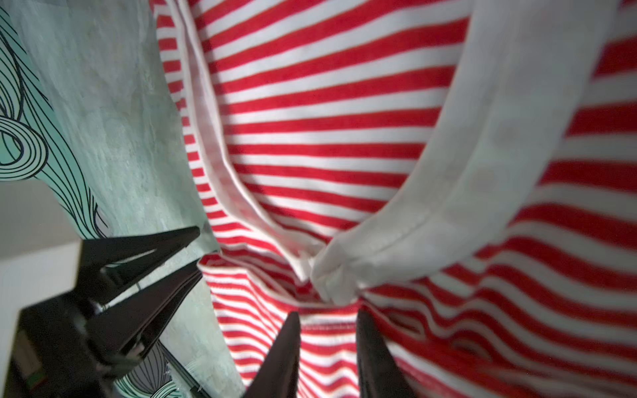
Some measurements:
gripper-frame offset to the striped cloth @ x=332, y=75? Right 0.4cm, up 8.8cm, forward 2.2cm
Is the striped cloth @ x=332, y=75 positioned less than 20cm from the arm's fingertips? Yes
